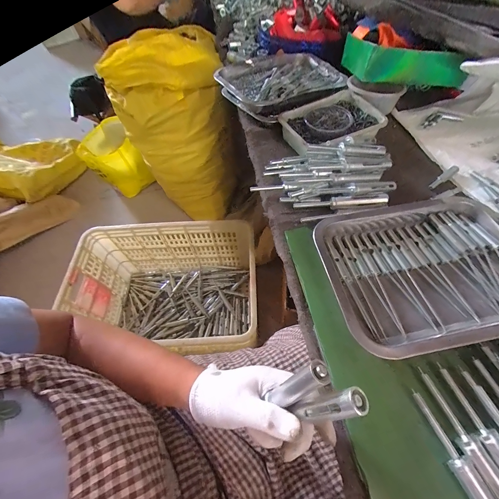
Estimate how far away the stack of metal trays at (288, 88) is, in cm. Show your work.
Opposite edges: (228, 99), (345, 75)
True size ≈ 26.4 cm
Size in the image = sqrt((345 - 228)^2 + (99 - 75)^2) = 119 px
Focal length ≈ 250 px
Depth = focal length * true size / size in the image = 250 * 26.4 / 119 = 55.5 cm
